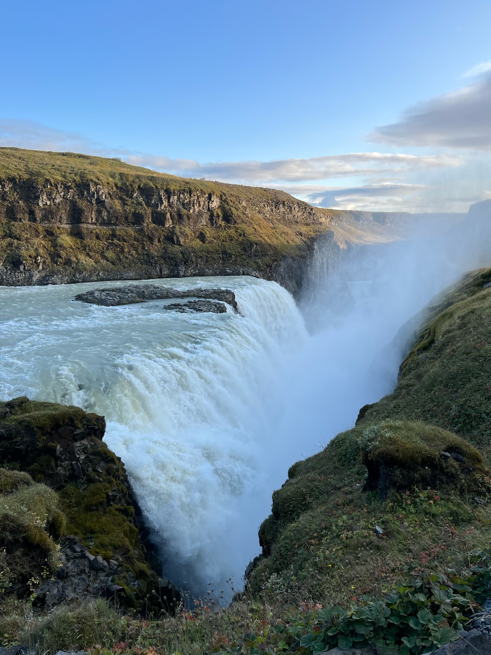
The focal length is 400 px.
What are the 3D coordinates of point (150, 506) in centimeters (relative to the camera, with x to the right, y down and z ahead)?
(-376, 708, 1566)

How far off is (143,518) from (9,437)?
5.91 meters

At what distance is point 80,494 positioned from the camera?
13.0 m

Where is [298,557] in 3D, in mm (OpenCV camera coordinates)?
(1279, 5568, 9546)

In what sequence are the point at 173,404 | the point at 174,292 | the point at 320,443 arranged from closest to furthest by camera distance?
the point at 173,404
the point at 320,443
the point at 174,292

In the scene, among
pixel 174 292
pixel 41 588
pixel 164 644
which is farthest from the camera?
pixel 174 292

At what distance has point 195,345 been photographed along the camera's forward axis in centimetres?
2793

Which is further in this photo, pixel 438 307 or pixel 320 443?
pixel 438 307

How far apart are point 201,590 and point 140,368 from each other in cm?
1104

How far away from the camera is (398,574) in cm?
538

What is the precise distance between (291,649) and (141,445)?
48.5ft

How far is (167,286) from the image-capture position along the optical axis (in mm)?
60956

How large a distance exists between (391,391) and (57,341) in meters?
24.3

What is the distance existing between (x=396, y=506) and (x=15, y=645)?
768 cm

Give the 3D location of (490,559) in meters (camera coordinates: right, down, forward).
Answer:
(2.66, 2.52, 4.26)

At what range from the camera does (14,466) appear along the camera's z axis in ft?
40.8

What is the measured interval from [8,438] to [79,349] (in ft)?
40.4

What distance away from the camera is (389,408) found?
55.6 feet

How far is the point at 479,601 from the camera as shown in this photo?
3884 millimetres

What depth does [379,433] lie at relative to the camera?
37.2 ft

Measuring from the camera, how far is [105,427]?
51.9 ft

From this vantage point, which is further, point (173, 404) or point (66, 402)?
point (173, 404)
